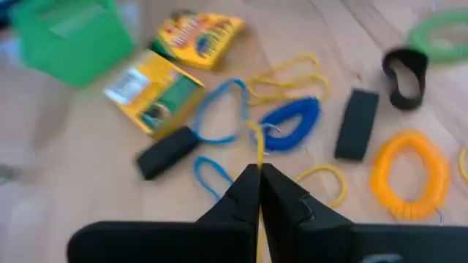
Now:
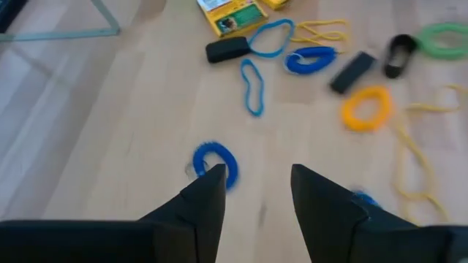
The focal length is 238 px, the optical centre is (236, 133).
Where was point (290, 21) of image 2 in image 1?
[238, 80]
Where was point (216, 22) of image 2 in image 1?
[140, 116]
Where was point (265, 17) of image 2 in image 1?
[203, 86]
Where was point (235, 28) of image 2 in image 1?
[168, 115]
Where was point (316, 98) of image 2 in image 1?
[326, 183]
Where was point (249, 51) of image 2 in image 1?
[199, 142]
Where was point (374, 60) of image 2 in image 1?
[378, 96]
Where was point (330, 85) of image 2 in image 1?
[335, 152]
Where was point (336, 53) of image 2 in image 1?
[318, 103]
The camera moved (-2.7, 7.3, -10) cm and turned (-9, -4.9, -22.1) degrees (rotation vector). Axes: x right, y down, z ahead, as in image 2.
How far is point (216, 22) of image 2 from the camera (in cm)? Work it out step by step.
In image 1: (140, 116)
Lens distortion: small
Without the rotation = (140, 116) rotated by (9, 4.9, 22.1) degrees = (180, 48)
Shift in x = 180 - 216 = -36 px
Pixels from centre = 180 - 236 = -56 px
Depth = (focal length * move right - pixels from centre * move ahead) / shift = (238 * (-2.7) - (-56) * (-10)) / (-36) = (-642.6 - 560) / (-36) = -1202.6 / (-36) = 33.4 cm
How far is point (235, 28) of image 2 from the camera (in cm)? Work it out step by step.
In image 1: (168, 115)
Lens distortion: small
Without the rotation = (168, 115) rotated by (9, 4.9, 22.1) degrees = (206, 57)
Shift in x = 206 - 235 = -29 px
Pixels from centre = 206 - 236 = -30 px
Depth = (focal length * move right - pixels from centre * move ahead) / shift = (238 * (-2.7) - (-30) * (-10)) / (-29) = (-642.6 - 300) / (-29) = -942.6 / (-29) = 32.5 cm
